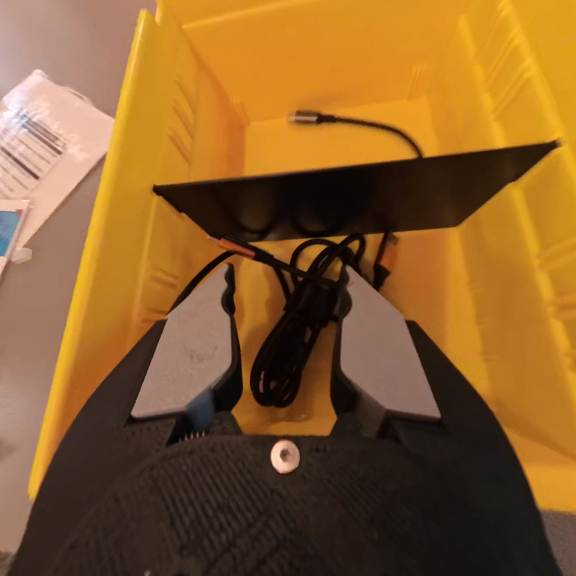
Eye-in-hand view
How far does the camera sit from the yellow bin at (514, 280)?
13.1 cm.
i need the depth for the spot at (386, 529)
4.1 cm.
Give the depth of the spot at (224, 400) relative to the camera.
7.1 cm.
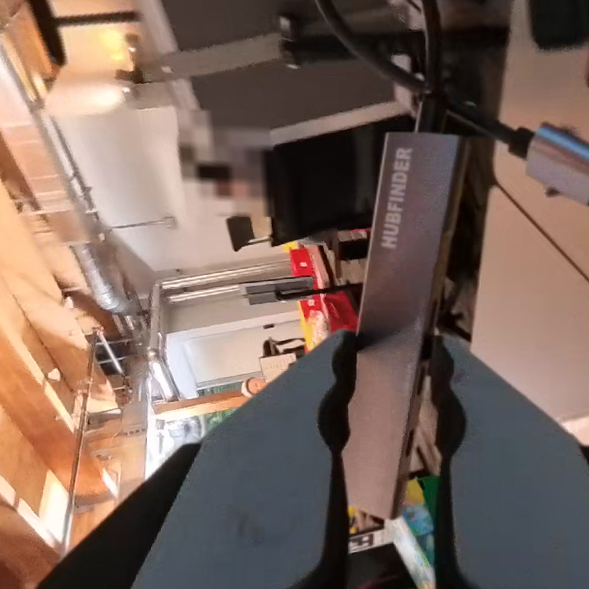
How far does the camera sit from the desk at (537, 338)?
62.2 cm.
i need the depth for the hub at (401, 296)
13.9 cm.
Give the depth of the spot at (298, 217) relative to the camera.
220.3 cm.
